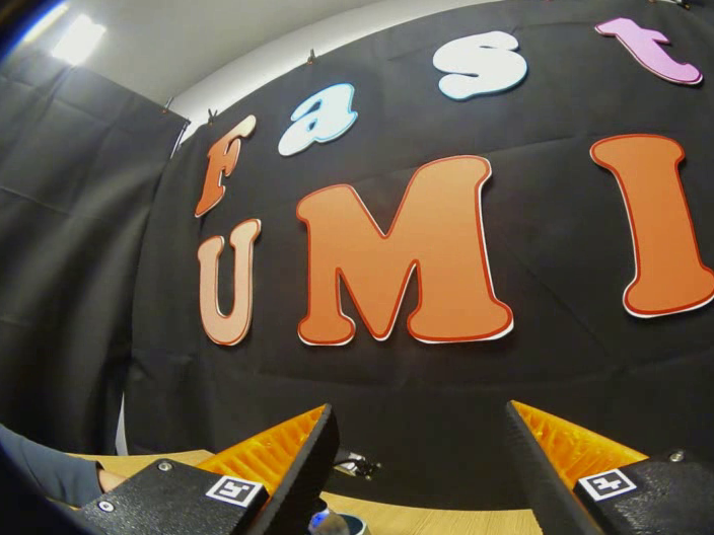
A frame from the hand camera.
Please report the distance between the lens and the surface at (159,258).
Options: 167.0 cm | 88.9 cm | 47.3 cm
88.9 cm

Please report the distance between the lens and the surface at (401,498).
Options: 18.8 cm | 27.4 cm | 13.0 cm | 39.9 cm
39.9 cm

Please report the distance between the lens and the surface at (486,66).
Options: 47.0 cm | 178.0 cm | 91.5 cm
47.0 cm

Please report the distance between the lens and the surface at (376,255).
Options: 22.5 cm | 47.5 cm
47.5 cm

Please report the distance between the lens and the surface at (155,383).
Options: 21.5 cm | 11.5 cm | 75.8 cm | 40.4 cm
75.8 cm

